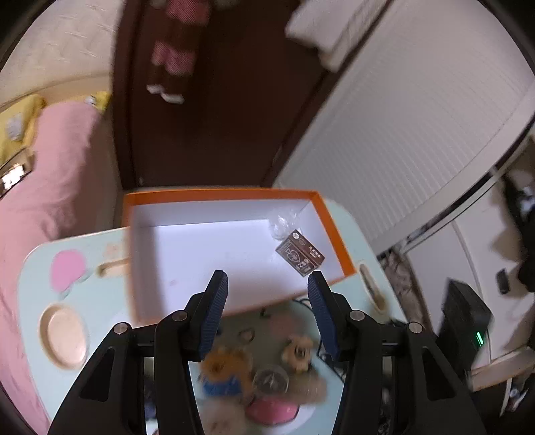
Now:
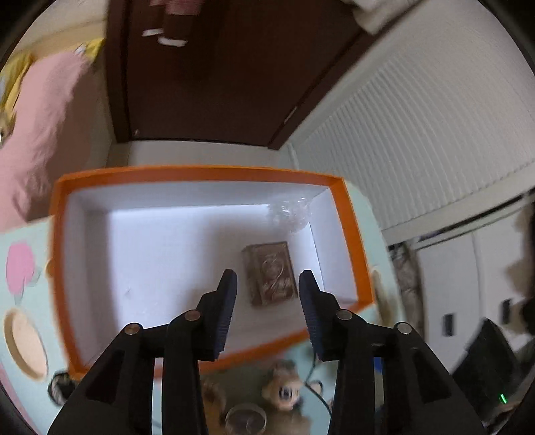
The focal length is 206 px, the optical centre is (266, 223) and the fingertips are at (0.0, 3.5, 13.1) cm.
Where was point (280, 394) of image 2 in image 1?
[295, 352]
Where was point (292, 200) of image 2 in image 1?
[285, 214]
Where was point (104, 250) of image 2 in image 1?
[153, 252]
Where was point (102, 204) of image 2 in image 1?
[151, 219]
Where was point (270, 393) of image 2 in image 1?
[288, 354]
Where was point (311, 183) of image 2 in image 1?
[295, 198]
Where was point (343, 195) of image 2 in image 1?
[322, 206]
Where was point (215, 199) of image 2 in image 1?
[228, 214]
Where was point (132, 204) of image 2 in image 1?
[170, 219]
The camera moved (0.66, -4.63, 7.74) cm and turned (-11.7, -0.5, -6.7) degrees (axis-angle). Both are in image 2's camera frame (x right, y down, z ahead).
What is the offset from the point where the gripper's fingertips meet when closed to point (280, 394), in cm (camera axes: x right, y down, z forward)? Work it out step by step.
In image 1: (295, 352)
Lens distortion: too large to triangulate
Depth by eye ≈ 12.8 cm
Right of the camera ≈ 1.2 cm
Down from the camera ≈ 14.3 cm
From the fingertips = (right, down, depth) − fingertips = (1.2, 14.3, 12.8) − (0.0, 3.5, 13.1) = (1.2, 10.8, -0.3) cm
Between the fingers? no
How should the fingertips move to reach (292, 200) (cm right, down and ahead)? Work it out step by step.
In image 1: (285, 214)
Lens distortion: small
Without the rotation = (285, 214) rotated by (11.7, 0.5, 6.7) degrees = (291, 173)
Disparity in y = 173 − 200 = -27 px
Pixels from centre = 173 − 223 = -50 px
Depth = (focal length × move down − pixels from centre × move ahead) / disparity = (206 × (-4.63) − (-50) × 7.74) / (-27) = (-953.78 − (-387)) / (-27) = -566.78 / (-27) = 21.0 cm
Right of the camera = (x − centre x) × depth / focal length = (292 − 266) × 21.0 / 206 = 2.7 cm
Down from the camera = (y − centre y) × depth / focal length = (200 − 223) × 21.0 / 206 = -2.3 cm
From the fingertips = (right, down, depth) − fingertips = (2.7, -2.3, 21.0) − (0.0, 3.5, 13.1) = (2.7, -5.8, 7.9) cm
Between the fingers? no
